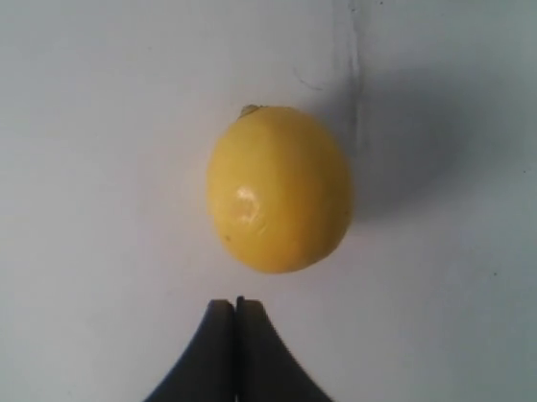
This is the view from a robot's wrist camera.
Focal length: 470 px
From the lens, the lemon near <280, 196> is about 0.164 m away.
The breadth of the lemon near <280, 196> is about 0.055 m.
